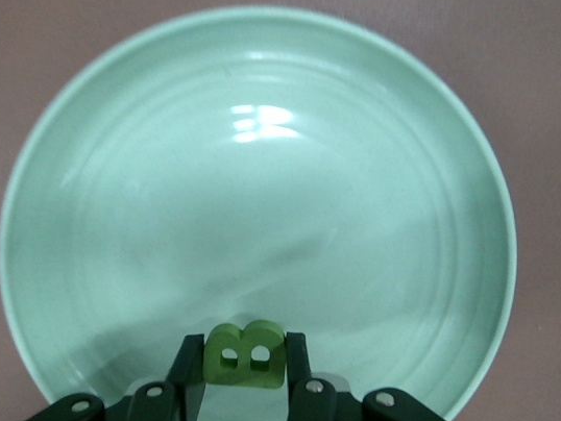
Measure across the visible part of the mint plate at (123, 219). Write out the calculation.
Actual size ≈ 18.9 cm
Opposite edges: (4, 197), (513, 221)
Size in pixels = √((513 - 4)² + (221 - 197)²) = 510 px
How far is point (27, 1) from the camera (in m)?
0.16
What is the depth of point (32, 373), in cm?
15.9
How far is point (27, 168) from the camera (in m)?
0.15
